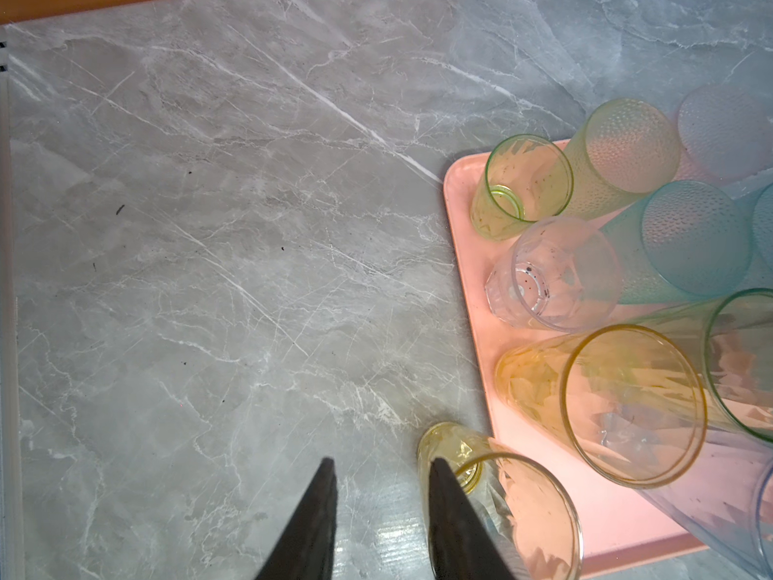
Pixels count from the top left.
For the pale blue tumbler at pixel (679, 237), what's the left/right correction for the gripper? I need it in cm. Maybe 20.3 cm to the right.
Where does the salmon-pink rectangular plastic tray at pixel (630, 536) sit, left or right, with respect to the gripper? Easy: right.
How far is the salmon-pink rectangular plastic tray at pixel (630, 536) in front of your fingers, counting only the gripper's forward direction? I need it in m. Still 0.113 m.
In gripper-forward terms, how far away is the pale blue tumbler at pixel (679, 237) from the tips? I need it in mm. About 156 mm along the axis.
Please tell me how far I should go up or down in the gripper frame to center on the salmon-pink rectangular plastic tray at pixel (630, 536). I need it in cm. Go 23.7 cm down.
